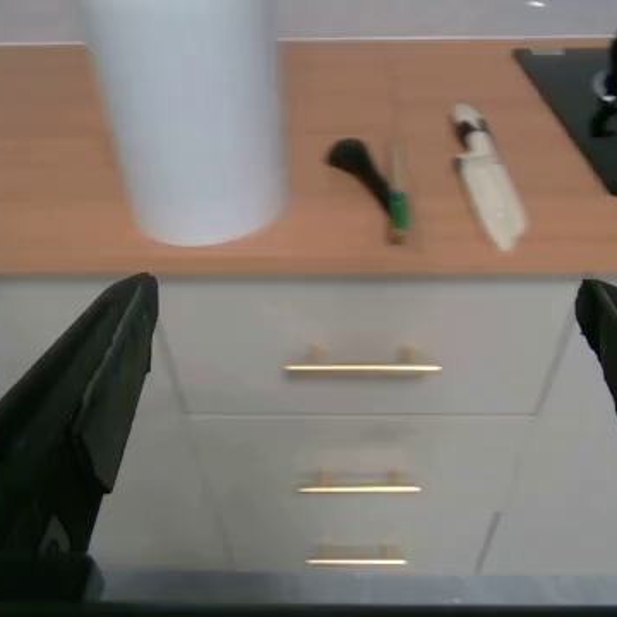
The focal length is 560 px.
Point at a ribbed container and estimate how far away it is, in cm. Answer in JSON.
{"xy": [185, 52], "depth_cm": 37.1}
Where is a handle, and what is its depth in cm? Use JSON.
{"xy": [410, 367], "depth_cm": 55.0}
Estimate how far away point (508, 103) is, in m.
0.69
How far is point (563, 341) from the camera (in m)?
0.55
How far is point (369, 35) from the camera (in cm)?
88.5
